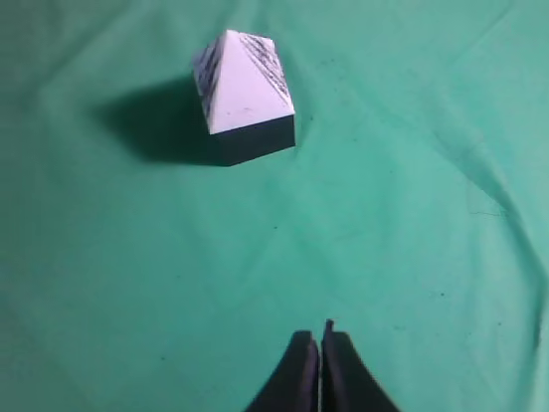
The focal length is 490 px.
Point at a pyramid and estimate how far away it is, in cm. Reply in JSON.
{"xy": [241, 89], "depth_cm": 31.4}
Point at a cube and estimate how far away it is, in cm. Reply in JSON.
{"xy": [254, 139], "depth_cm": 35.5}
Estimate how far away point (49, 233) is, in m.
0.369
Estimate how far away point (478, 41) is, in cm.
44.0
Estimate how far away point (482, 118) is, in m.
0.419
